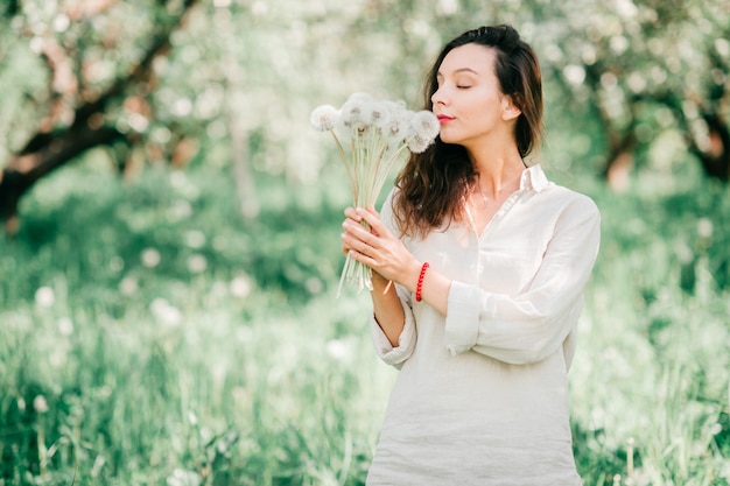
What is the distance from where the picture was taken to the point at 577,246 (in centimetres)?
193

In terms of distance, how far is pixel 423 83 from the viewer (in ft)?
7.73

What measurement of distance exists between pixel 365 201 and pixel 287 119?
732 cm

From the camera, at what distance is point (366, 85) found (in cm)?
803

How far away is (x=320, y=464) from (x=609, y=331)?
212 cm

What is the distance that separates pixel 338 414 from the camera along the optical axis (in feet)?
10.5

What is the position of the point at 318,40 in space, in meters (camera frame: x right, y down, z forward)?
(-0.44, -1.92, 7.17)

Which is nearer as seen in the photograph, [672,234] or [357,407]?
[357,407]

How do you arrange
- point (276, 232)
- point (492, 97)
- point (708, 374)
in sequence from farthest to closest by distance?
point (276, 232)
point (708, 374)
point (492, 97)

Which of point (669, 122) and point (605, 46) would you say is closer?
point (605, 46)

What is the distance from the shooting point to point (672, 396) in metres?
3.05

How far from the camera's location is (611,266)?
564cm

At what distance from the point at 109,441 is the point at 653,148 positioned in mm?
18715

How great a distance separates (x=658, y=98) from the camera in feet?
29.7

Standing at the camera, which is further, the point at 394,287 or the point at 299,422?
the point at 299,422

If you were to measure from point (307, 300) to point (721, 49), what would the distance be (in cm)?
359

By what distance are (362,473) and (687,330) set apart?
2.01 metres

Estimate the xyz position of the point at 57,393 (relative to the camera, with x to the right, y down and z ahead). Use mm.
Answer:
(-1356, 664, 3344)

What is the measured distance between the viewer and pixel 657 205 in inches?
375

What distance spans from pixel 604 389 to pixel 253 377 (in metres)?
1.71

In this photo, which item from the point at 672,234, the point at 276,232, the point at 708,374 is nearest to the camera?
the point at 708,374

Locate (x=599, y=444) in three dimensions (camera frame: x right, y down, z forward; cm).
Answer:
(90, 77, 289)

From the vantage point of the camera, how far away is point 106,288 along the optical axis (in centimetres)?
567
